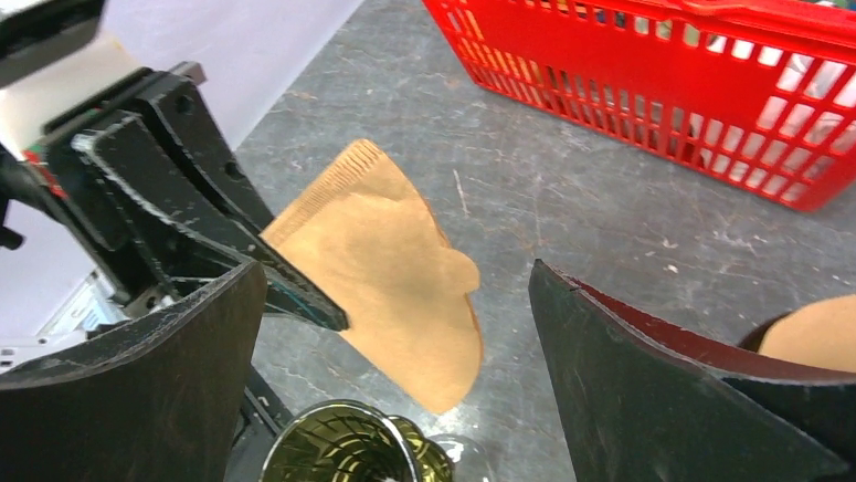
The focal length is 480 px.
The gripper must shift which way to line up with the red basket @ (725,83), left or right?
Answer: right
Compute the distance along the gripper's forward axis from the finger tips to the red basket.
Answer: 197 mm
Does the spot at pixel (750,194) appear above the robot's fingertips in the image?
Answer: yes
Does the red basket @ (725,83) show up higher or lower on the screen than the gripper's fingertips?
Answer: higher
